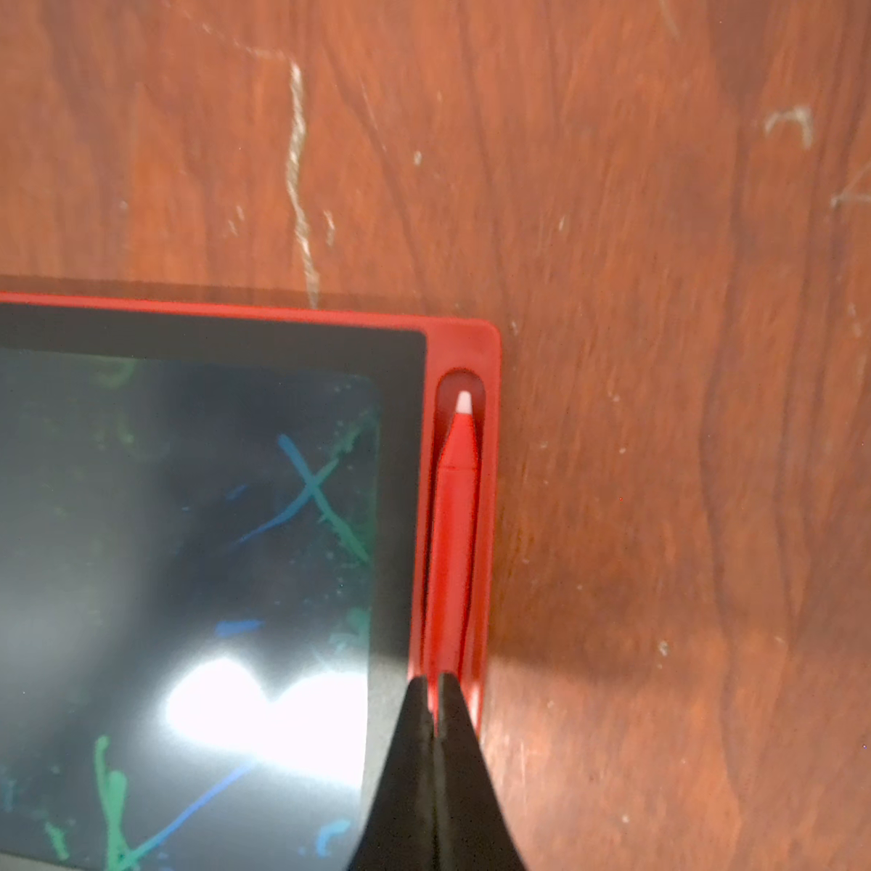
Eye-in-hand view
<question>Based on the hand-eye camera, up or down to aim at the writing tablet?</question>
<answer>up</answer>
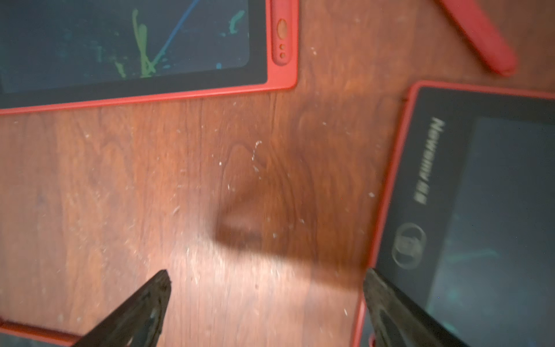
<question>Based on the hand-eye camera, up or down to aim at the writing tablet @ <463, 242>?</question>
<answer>up</answer>
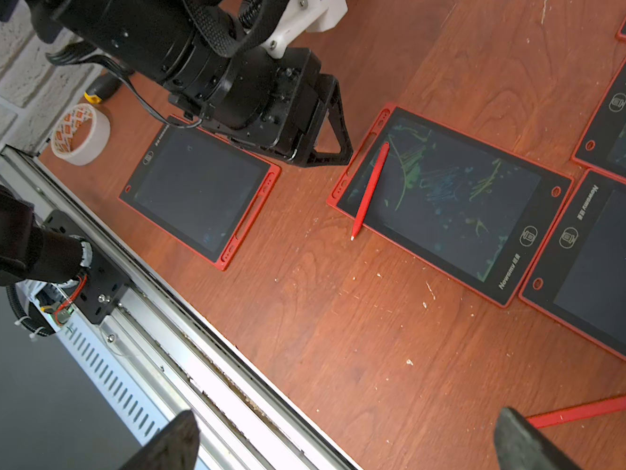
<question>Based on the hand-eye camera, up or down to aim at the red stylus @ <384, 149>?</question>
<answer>up</answer>
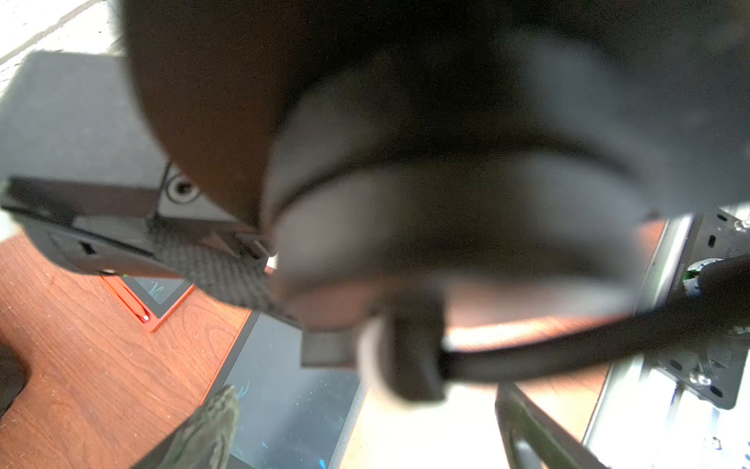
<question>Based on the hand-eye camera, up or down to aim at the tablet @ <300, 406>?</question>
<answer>down</answer>
